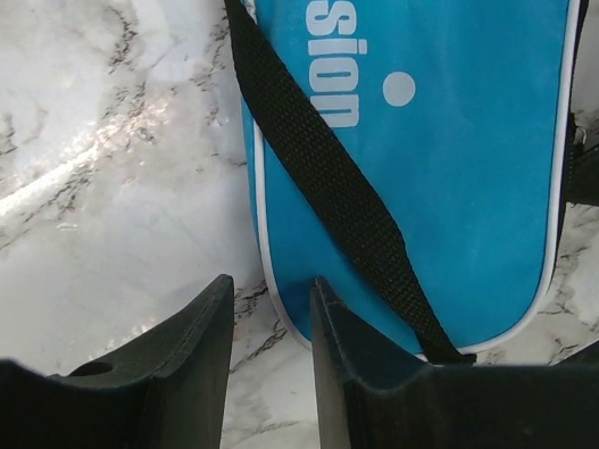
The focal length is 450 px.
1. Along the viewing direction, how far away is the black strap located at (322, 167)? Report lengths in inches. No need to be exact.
5in.
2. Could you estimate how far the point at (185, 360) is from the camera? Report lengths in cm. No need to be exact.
8cm.
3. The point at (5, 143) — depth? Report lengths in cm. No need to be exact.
15cm.
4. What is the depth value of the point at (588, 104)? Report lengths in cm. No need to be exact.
18cm.
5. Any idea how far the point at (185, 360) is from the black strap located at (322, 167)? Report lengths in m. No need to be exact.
0.08m.
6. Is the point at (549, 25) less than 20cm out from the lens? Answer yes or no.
Yes.
